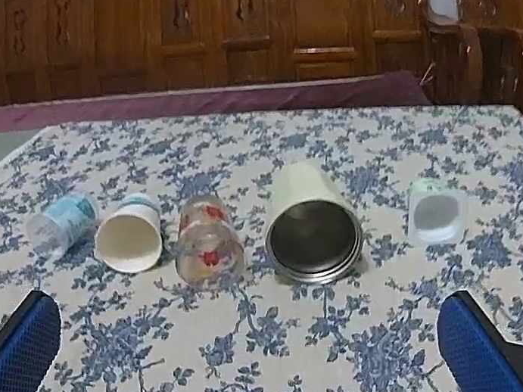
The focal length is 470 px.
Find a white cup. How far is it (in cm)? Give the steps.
Location: (131, 238)
Edges: (109, 214), (158, 261)
Size in the image = √((158 − 109)² + (261 − 214)²) = 68 px
True size ≈ 7.2 cm
Depth = focal length × true size ÷ size in the image = 470 × 7.2 ÷ 68 = 49.8 cm
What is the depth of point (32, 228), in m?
0.590
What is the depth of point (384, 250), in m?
0.473
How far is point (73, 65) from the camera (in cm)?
165.0
